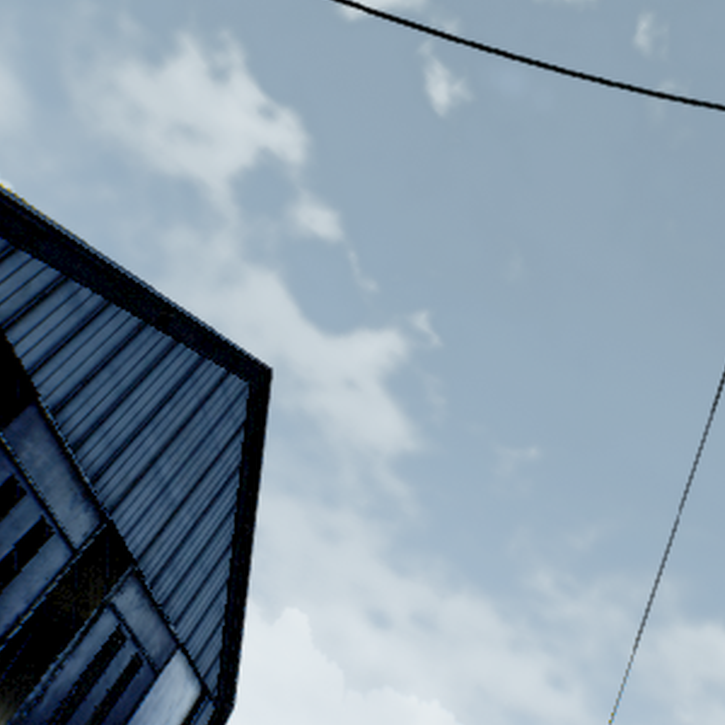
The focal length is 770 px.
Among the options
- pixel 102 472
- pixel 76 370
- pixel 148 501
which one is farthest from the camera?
pixel 148 501

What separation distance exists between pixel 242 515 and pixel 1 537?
1011cm

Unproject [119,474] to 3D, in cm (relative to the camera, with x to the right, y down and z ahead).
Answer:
(-577, 262, 2001)

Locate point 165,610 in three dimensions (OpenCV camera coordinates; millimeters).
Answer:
(-5512, 6995, 23957)

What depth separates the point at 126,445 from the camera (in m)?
19.9

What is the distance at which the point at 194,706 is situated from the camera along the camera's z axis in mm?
27242

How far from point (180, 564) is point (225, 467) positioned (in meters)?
2.94

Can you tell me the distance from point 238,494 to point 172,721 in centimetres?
739

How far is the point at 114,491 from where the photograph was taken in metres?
20.1

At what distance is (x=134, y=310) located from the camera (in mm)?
18494

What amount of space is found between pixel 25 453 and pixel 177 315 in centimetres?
475

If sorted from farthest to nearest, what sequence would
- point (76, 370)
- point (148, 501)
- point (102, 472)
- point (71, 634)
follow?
point (71, 634), point (148, 501), point (102, 472), point (76, 370)

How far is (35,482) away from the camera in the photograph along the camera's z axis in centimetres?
1733

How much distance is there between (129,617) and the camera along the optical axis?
72.4 ft

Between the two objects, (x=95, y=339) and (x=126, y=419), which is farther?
(x=126, y=419)

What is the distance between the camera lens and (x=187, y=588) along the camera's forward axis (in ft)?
81.0

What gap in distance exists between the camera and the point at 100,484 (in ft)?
63.9

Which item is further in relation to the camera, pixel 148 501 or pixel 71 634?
pixel 71 634

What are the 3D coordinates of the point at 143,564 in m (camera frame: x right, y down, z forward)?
(-5.70, 5.27, 22.19)

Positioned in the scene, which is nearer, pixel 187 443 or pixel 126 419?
pixel 126 419

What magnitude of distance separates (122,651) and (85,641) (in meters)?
1.82

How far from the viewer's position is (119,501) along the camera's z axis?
2035cm

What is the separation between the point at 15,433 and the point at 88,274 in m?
3.43
